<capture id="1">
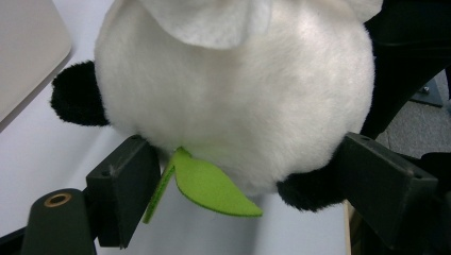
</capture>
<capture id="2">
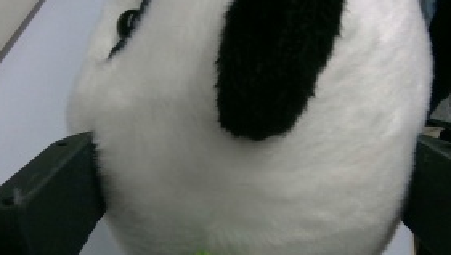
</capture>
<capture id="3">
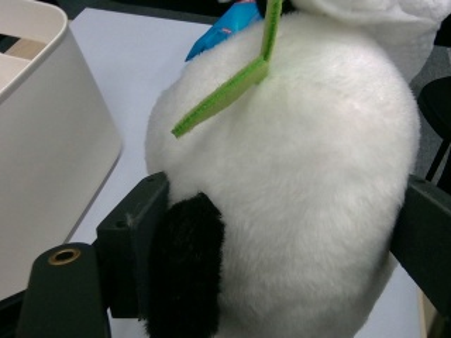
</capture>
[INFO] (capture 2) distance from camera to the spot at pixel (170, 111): 7.7 cm
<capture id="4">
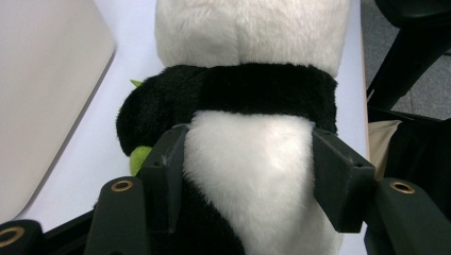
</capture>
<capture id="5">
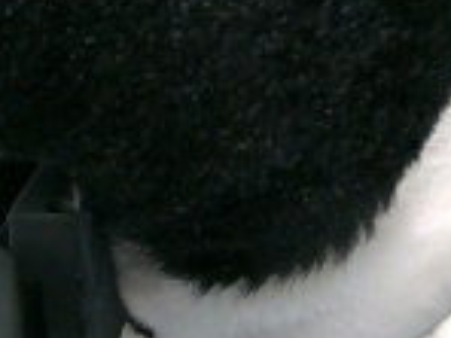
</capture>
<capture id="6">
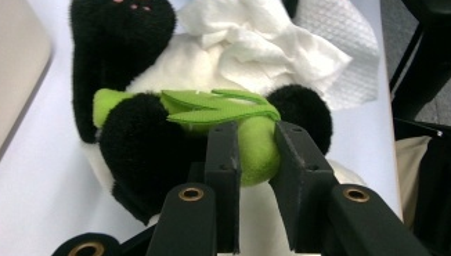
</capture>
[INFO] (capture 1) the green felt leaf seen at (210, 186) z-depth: 7.0 cm
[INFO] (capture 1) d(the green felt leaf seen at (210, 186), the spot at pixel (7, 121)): 25.0 cm
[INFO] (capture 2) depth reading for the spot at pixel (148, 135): 8.1 cm
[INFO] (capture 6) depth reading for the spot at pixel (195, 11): 15.2 cm
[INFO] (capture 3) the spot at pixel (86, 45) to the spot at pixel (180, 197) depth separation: 37.5 cm
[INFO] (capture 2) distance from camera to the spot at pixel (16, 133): 23.5 cm
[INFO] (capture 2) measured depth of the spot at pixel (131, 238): 9.2 cm
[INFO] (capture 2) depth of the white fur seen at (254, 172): 7.5 cm
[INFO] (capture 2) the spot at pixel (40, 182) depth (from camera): 6.7 cm
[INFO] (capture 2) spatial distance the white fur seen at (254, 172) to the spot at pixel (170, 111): 2.3 cm
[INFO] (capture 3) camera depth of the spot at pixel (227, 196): 7.7 cm
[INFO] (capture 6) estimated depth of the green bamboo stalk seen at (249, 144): 9.8 cm
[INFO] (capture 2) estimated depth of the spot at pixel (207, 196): 7.9 cm
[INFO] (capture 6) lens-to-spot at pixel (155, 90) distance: 14.1 cm
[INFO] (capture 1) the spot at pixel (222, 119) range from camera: 6.9 cm
